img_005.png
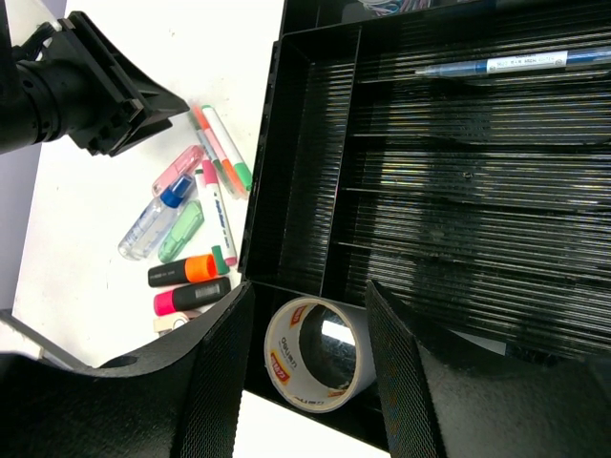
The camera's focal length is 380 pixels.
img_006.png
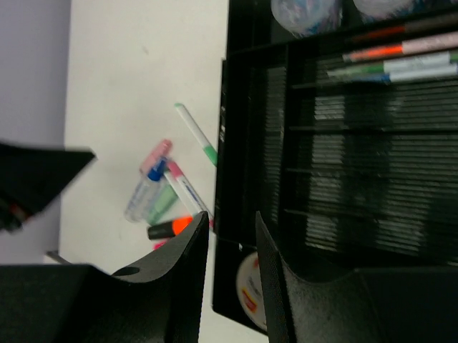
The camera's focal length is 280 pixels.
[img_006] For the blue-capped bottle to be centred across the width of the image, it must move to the right.
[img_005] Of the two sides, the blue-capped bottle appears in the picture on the left.
